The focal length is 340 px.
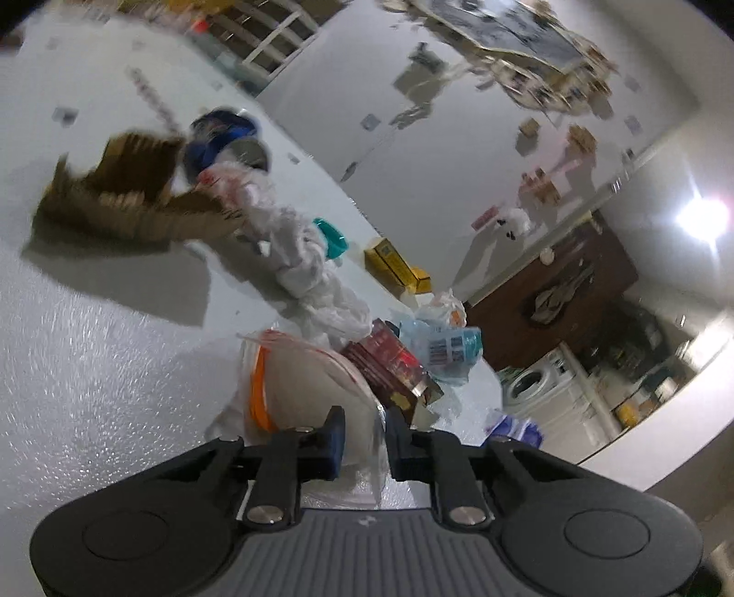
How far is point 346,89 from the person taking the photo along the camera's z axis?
1.001 m

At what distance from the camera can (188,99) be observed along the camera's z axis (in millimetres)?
359

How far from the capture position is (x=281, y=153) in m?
0.492

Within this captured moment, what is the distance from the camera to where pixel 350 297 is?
264 millimetres

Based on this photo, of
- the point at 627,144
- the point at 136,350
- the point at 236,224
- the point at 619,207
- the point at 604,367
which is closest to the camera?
the point at 136,350

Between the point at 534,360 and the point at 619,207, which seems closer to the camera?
the point at 619,207

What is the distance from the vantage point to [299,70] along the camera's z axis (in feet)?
3.354

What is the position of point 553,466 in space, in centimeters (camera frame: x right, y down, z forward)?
(4.9, 3.4, 7.6)

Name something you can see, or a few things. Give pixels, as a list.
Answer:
- clear zip bag (303, 390)

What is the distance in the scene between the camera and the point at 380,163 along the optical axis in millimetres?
1048

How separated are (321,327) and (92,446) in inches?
6.72

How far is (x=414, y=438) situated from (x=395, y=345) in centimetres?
17.5

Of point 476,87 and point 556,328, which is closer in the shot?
point 476,87

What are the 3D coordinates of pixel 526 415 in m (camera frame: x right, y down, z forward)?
(1.172, 0.590, 2.265)

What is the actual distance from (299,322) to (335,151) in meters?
1.050

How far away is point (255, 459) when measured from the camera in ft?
0.275

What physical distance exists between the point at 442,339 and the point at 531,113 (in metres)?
0.976

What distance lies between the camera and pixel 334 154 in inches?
42.80
